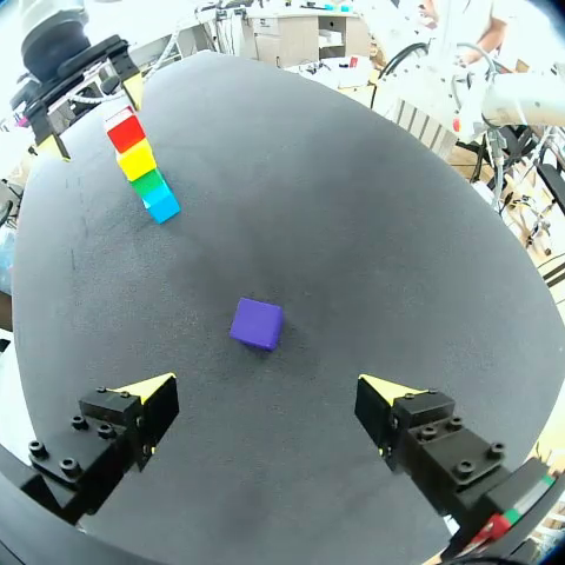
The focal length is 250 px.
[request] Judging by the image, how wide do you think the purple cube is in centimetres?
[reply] 3.5
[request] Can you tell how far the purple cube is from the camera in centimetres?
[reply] 17.3
